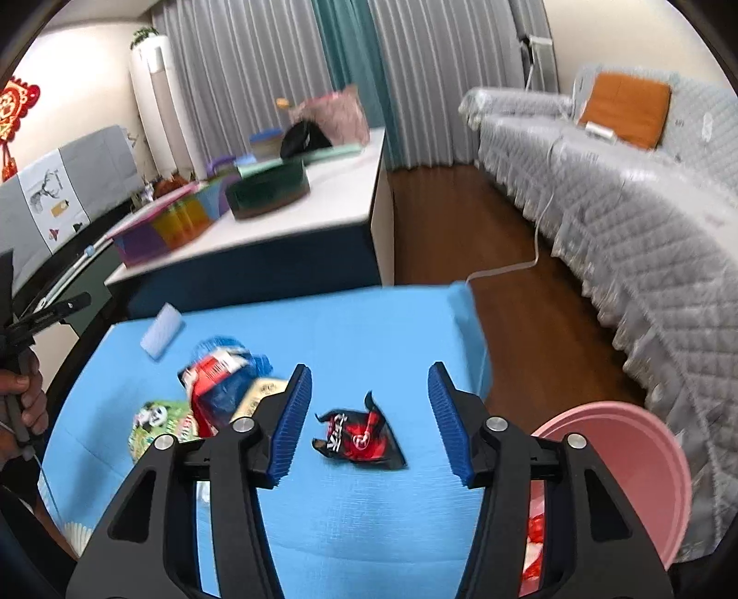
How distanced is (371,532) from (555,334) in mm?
666

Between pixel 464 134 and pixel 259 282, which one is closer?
pixel 259 282

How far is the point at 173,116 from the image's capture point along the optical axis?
1296 millimetres

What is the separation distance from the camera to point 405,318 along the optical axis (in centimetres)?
31.6

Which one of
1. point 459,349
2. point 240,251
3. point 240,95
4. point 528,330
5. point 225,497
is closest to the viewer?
point 225,497

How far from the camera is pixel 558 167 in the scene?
611 mm

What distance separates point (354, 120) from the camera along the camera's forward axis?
2.351 feet

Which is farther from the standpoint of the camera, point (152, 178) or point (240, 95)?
point (240, 95)

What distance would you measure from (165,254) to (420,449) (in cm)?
48.1

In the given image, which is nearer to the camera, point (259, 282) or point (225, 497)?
point (225, 497)

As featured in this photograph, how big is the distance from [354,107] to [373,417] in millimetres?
832

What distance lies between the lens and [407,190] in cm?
157.8

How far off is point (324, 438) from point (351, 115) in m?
0.83

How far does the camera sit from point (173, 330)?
36.6 cm

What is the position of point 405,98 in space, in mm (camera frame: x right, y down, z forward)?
(255, -1436, 1608)

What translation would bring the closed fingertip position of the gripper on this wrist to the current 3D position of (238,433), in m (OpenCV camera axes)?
(-0.038, 0.001, -0.061)

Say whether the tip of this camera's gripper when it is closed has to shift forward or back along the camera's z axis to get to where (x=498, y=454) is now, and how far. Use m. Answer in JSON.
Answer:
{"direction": "back", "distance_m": 0.067}

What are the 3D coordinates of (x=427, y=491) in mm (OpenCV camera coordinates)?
(43, 139, 171)

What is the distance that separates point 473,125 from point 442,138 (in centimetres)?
56.9

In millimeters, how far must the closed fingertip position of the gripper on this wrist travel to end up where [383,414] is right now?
119

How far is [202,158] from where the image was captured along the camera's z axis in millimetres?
1695

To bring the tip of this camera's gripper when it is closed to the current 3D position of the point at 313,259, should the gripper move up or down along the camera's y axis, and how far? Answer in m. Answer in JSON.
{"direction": "up", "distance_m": 0.091}

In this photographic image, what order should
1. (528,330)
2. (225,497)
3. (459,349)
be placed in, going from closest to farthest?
(225,497) → (459,349) → (528,330)

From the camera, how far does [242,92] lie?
1.56 m

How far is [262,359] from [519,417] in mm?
498

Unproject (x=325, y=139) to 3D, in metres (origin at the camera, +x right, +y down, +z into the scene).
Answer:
(-0.114, -0.433, 0.656)

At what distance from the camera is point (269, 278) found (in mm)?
372
